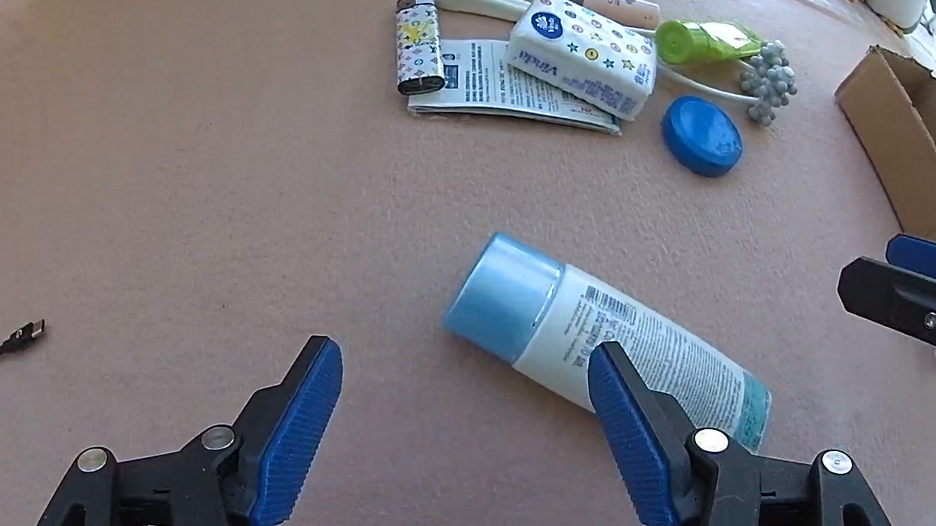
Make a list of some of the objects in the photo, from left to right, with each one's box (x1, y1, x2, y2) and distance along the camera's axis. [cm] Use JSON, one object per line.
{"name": "blue round lid", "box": [443, 232, 563, 364], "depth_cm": 15.6}
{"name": "white and blue bottle", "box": [444, 233, 771, 451], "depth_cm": 15.4}
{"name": "green plastic tube", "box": [655, 20, 764, 65], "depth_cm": 23.6}
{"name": "blue round lid", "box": [661, 95, 743, 177], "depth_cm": 22.7}

